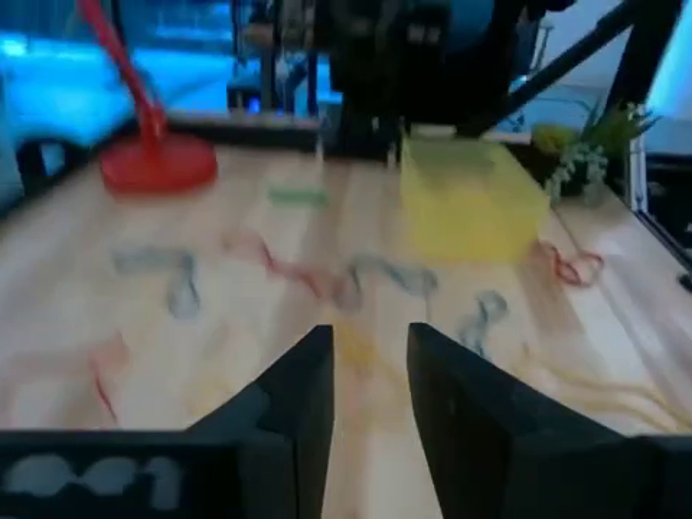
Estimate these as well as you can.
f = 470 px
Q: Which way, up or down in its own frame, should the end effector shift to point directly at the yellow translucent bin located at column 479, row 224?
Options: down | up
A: down
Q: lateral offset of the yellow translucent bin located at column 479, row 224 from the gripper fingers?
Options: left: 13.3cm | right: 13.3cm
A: right: 13.3cm
